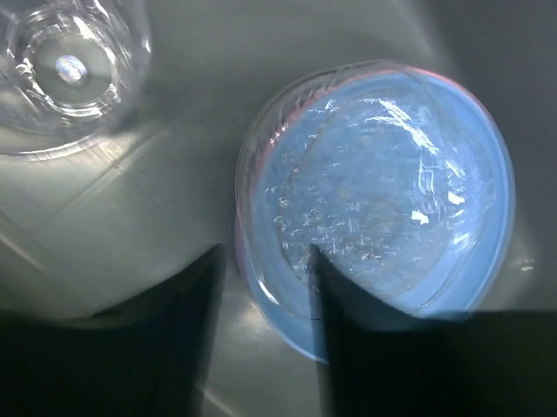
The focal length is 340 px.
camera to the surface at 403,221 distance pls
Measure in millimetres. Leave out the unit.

244

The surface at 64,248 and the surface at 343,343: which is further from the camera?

surface at 64,248

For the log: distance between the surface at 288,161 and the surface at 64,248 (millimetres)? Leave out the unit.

144

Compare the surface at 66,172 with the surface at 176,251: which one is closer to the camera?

surface at 66,172

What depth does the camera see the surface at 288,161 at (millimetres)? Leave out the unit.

203

